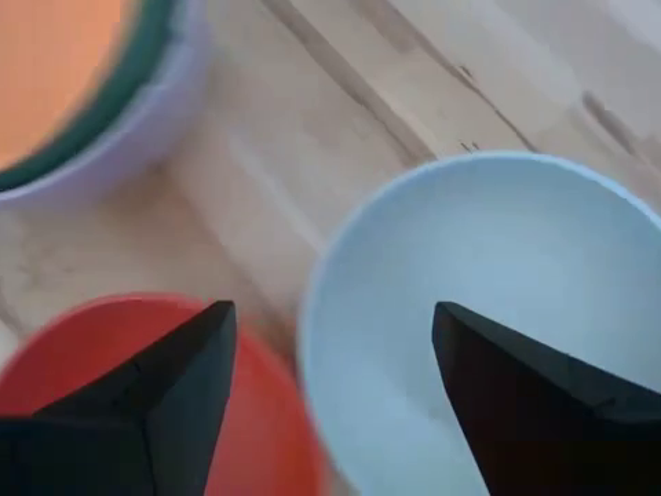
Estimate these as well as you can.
| the surface at 594,109 / the surface at 54,228 distance | 33.5cm |
| sensor-to-surface at 631,267 distance | 20.6cm |
| estimated depth of the surface at 274,194 | 26.9cm |
| point-to-point distance the surface at 548,131–the surface at 274,194 | 16.5cm |
